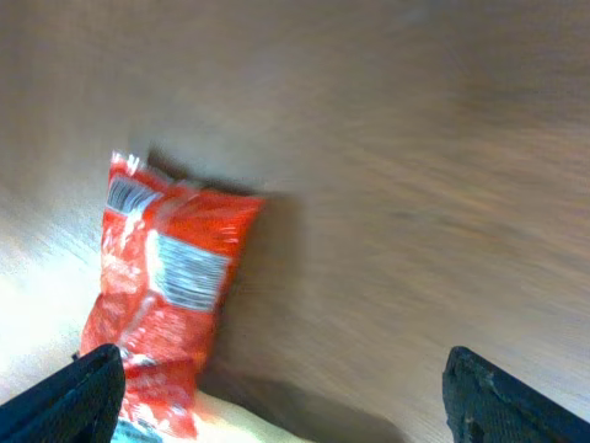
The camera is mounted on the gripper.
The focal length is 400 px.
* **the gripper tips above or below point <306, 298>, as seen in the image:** Below
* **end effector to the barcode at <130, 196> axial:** 14.3 cm
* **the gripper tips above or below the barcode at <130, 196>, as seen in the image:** Below
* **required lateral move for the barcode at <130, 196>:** Left
